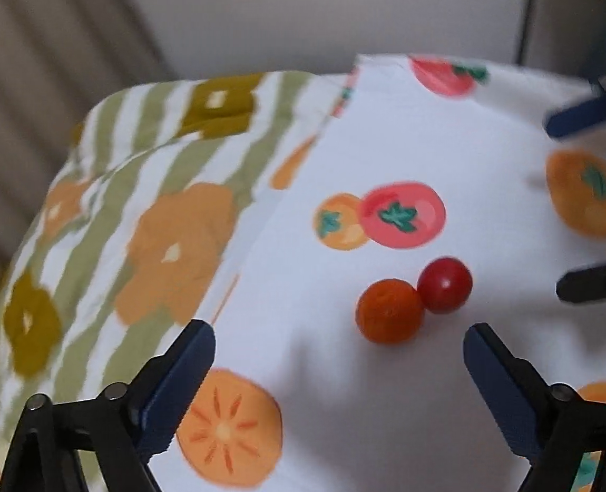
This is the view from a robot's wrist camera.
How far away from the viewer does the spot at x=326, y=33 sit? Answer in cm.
Along the camera's viewing axis, the spot at x=326, y=33 is 71.2 cm out.

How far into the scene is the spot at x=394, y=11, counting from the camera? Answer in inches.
In camera coordinates, the spot at x=394, y=11 has a depth of 22.7 in.

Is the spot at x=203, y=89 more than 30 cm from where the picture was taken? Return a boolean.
true

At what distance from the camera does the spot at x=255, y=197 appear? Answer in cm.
The spot at x=255, y=197 appears at a camera distance of 52.4 cm.

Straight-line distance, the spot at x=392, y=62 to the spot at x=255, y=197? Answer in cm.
From the spot at x=392, y=62 to the spot at x=255, y=197 it is 31.2 cm.

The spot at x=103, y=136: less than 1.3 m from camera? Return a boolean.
true

